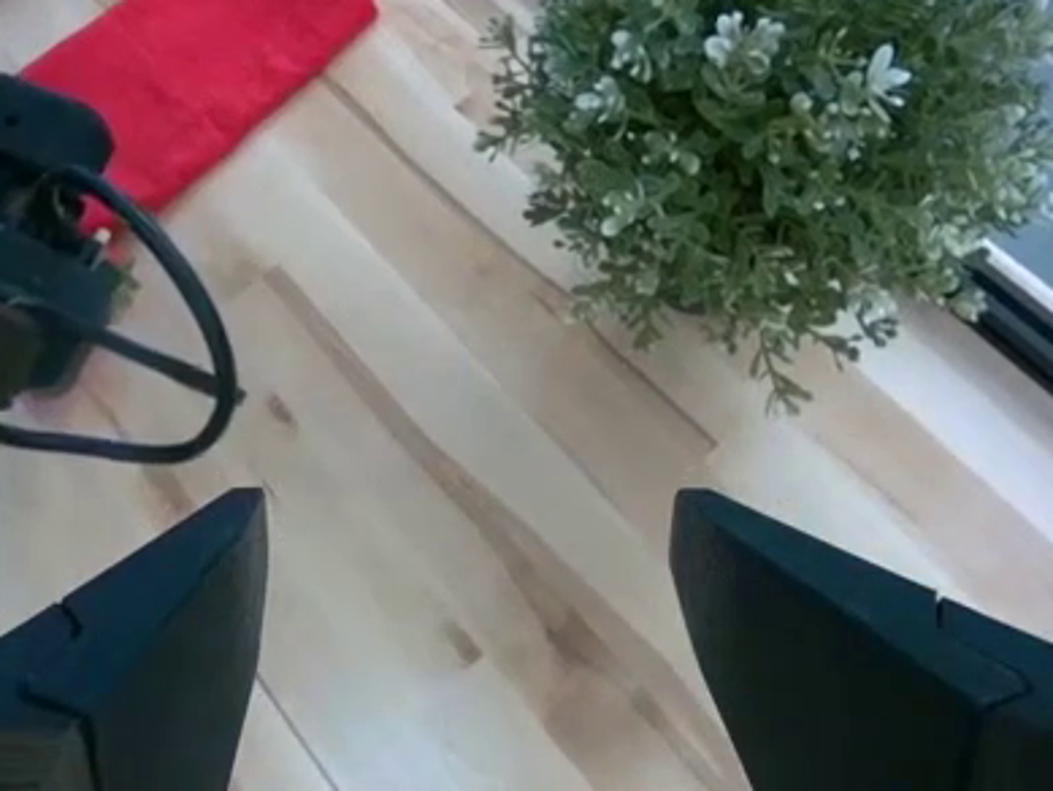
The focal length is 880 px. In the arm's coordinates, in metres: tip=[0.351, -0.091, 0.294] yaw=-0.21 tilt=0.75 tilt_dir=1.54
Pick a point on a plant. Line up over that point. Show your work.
Plant: at (772, 82)
Where the gripper would land: (547, 674)
Error right in the picture ≈ 0.079 m
Error up in the picture ≈ 0.155 m
Picture right, in the arm's axes = (cos(yaw), sin(yaw)) = (cos(-0.21), sin(-0.21)) = (0.978, -0.208)
Picture up, in the arm's axes = (-sin(yaw), cos(yaw)) = (0.208, 0.978)
Move = error right × picture right + error up × picture up = 0.079 × (0.978, -0.208) + 0.155 × (0.208, 0.978) = (0.110, 0.135) m
Goal = tip + move = (0.351, -0.091) + (0.110, 0.135) = (0.461, 0.044) m
Length of the move = √(0.110² + 0.135²) = 0.174 m
Lined up to begin with (within 0.02 m)? 0.174 ≥ 0.02, so no
